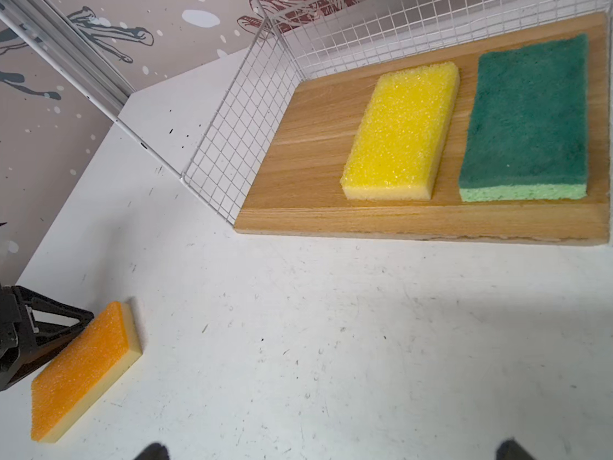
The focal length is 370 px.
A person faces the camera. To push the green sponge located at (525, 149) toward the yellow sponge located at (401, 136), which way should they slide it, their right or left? right
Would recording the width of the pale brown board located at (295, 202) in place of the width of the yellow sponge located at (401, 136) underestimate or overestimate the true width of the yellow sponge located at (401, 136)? overestimate
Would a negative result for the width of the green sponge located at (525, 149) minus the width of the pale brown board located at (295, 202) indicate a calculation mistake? no
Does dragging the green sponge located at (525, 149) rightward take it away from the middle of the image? yes
